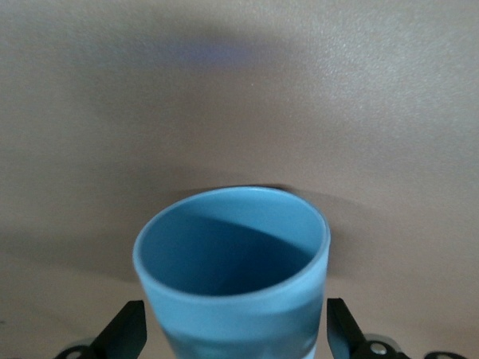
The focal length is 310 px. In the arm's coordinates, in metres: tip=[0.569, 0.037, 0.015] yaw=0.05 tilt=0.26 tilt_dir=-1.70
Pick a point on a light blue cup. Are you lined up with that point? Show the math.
Light blue cup: at (231, 260)
Going straight down, the gripper lands at: (238, 288)
Gap right in the image ≈ -0.003 m
Gap up in the image ≈ 0.019 m
Image right, in the arm's axes = (cos(yaw), sin(yaw)) = (cos(0.05), sin(0.05)) = (0.999, 0.050)
Image up, in the arm's axes = (-sin(yaw), cos(yaw)) = (-0.050, 0.999)
Move = gap right × image right + gap up × image up = -0.003 × (0.999, 0.050) + 0.019 × (-0.050, 0.999) = (-0.004, 0.019) m
New position = tip + move = (0.569, 0.037) + (-0.004, 0.019) = (0.565, 0.056) m
Distance to move = √((-0.004)² + 0.019²) = 0.019 m
Lined up (within 0.02 m)? 0.019 < 0.02, so yes
